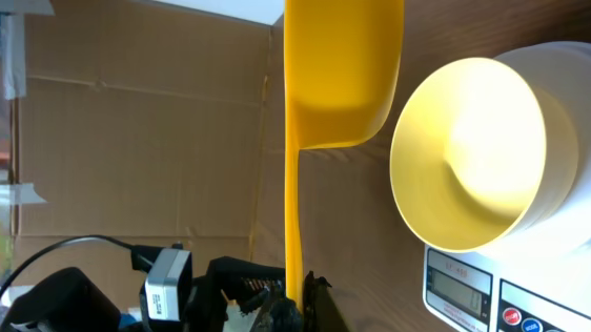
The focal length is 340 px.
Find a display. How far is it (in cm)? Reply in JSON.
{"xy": [446, 287], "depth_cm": 29.3}
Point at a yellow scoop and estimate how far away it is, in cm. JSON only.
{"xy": [344, 35], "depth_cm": 10.1}
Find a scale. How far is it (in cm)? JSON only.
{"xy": [530, 295], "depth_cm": 22.1}
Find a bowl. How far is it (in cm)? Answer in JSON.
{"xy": [484, 159], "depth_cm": 23.8}
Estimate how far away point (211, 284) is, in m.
0.318
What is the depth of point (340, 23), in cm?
10.0
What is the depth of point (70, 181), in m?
0.841
